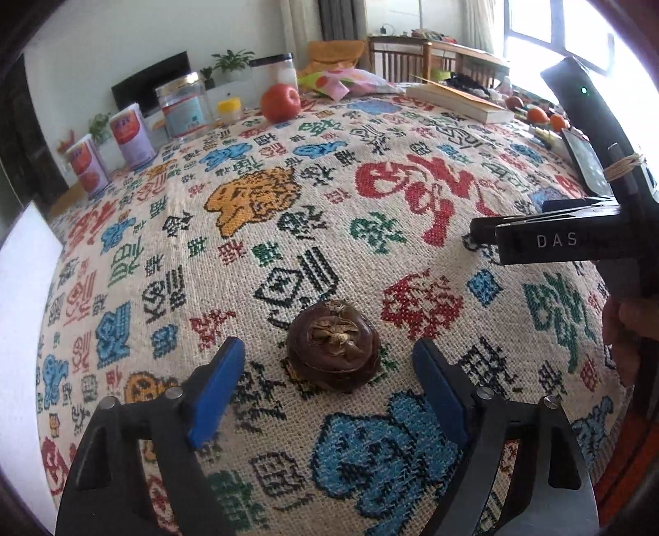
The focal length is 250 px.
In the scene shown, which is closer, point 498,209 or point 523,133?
point 498,209

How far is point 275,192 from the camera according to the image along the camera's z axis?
217 millimetres

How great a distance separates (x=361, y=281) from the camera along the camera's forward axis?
0.15 m

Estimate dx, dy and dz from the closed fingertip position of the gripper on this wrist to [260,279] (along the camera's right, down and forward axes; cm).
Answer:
(-4.2, -3.1, 2.7)

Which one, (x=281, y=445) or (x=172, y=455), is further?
(x=281, y=445)

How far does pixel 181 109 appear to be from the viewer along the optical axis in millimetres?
328

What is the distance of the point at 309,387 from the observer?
0.11 meters

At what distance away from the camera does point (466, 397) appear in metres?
0.07

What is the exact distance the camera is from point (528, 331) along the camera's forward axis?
0.374 feet

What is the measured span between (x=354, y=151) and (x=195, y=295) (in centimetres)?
20.4

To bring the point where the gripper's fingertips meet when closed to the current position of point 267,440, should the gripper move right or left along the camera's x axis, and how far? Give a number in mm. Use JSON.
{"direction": "left", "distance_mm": 27}

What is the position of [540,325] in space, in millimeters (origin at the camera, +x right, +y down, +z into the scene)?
(134, 33, 114)

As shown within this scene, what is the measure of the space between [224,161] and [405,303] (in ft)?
0.92

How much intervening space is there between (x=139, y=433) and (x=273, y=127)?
0.41 metres

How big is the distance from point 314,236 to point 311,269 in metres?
0.03

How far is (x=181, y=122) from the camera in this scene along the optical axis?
346 mm

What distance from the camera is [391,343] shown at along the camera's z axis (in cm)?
12.3

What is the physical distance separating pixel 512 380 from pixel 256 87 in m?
0.56

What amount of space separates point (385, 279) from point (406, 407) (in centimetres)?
7.4

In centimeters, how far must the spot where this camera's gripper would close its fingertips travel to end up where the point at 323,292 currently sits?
2.8

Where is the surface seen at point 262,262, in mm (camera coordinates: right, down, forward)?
(-43, -7, 166)

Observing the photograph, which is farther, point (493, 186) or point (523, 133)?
point (523, 133)

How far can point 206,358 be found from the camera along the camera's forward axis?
0.410 ft

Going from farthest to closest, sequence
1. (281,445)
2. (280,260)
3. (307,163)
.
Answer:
(307,163)
(280,260)
(281,445)

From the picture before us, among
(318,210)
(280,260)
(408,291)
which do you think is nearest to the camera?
(408,291)

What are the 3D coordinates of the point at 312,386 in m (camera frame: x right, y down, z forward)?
(-0.007, 0.054, 0.114)

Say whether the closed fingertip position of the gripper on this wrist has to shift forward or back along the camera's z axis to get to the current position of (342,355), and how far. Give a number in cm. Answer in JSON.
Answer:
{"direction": "back", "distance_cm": 3.0}
